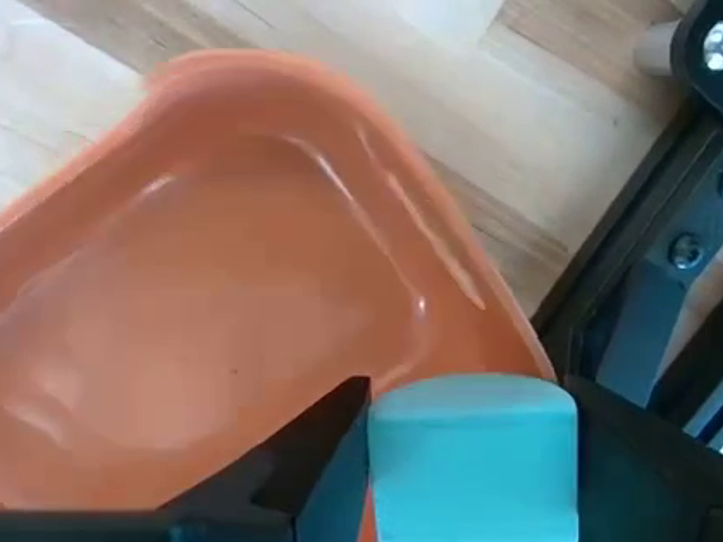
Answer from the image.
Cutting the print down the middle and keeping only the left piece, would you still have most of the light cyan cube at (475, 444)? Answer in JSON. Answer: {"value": "no"}
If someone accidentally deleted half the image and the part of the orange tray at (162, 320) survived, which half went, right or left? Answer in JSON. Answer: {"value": "right"}
